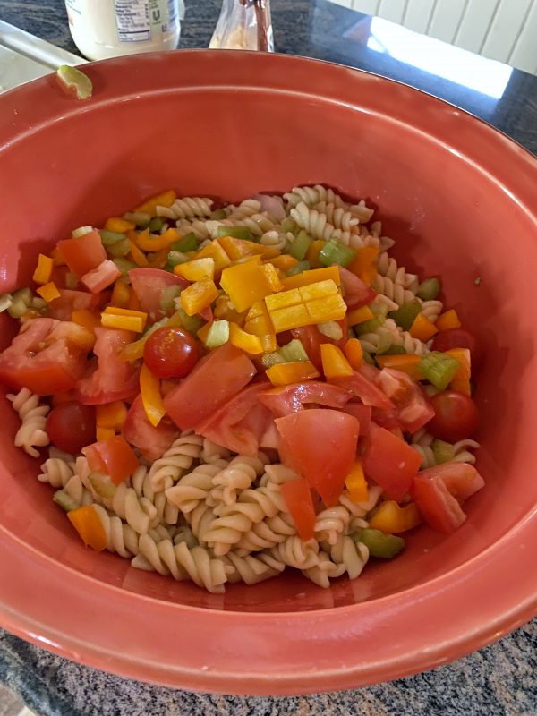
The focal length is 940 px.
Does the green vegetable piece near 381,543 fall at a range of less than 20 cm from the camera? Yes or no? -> no
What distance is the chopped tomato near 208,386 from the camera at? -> 41.3 cm
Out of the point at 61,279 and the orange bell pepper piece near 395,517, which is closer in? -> the orange bell pepper piece near 395,517
